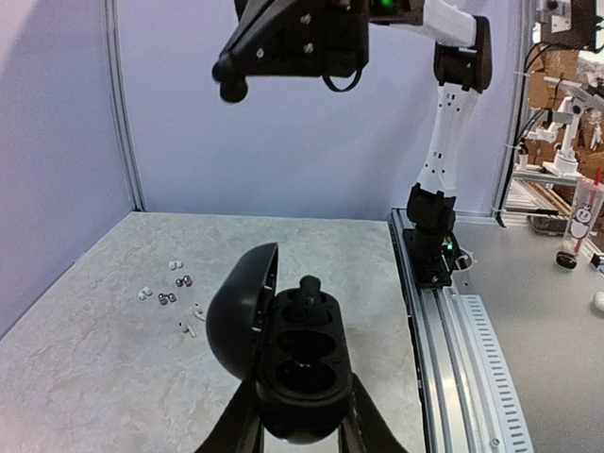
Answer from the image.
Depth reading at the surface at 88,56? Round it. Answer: 61 centimetres.
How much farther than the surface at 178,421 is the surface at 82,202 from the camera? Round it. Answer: 34 centimetres.
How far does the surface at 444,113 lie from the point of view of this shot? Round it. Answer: 46 centimetres.
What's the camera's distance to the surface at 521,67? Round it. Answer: 56 centimetres.
